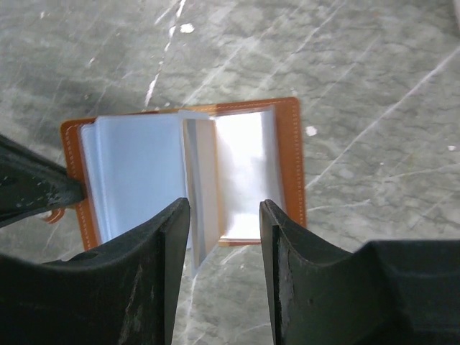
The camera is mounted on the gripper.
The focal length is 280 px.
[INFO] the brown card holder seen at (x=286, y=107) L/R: right
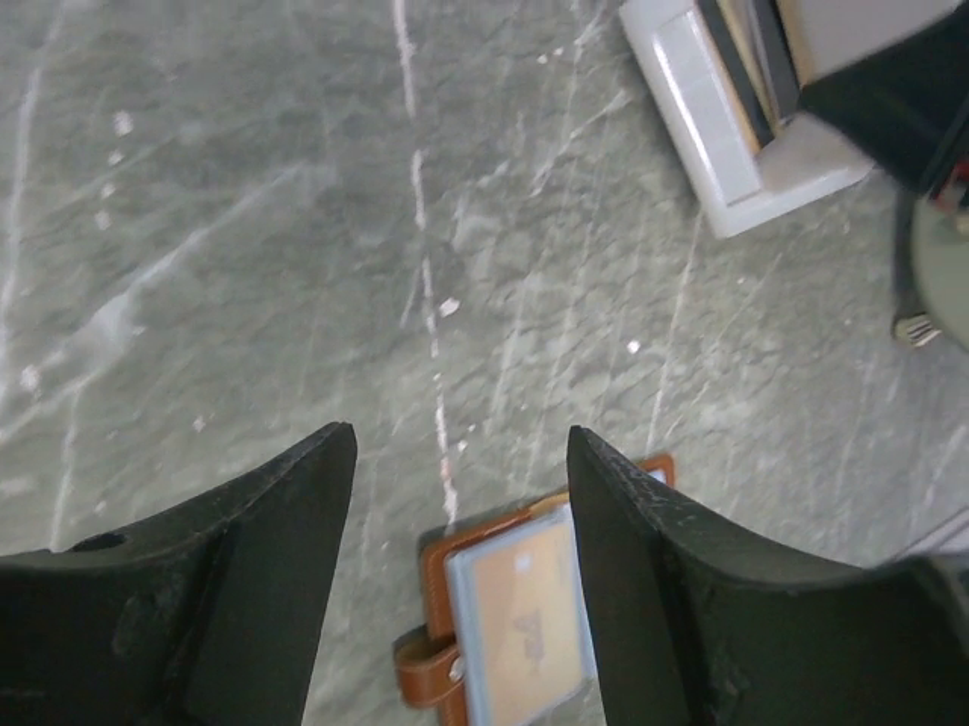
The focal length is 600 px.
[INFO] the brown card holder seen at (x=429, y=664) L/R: left
